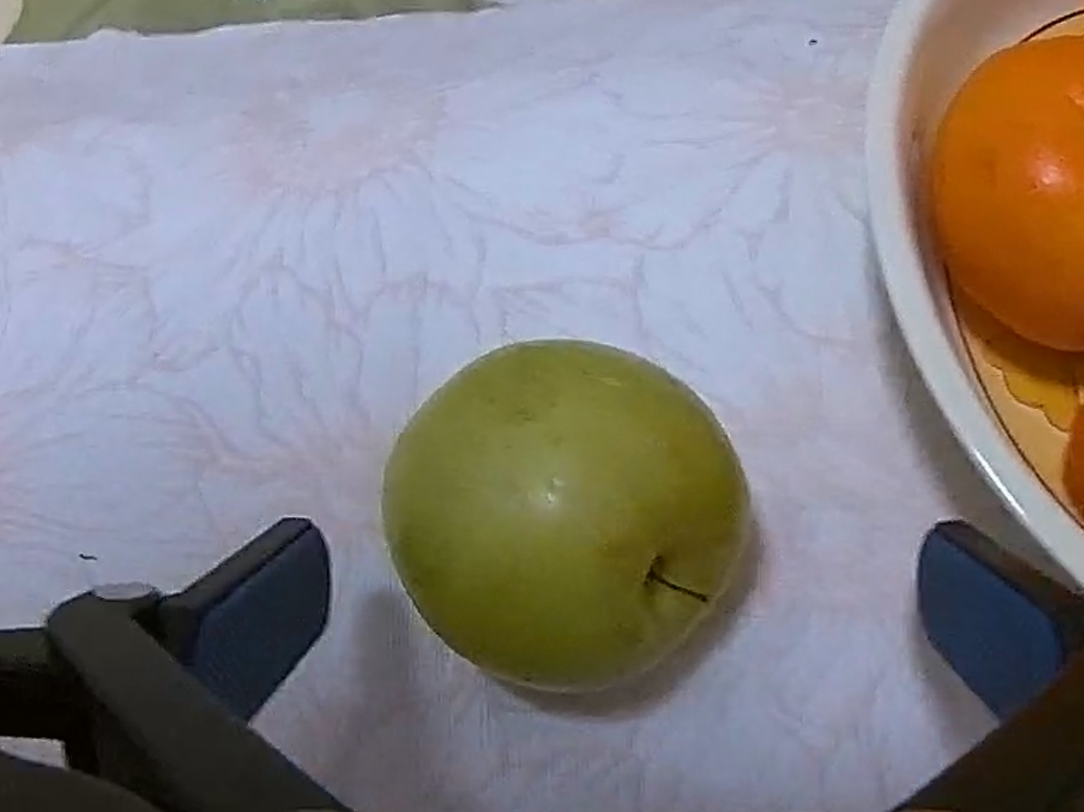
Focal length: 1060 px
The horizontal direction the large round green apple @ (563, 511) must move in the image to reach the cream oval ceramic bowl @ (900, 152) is right.
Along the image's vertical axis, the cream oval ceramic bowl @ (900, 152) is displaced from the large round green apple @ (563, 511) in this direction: up.
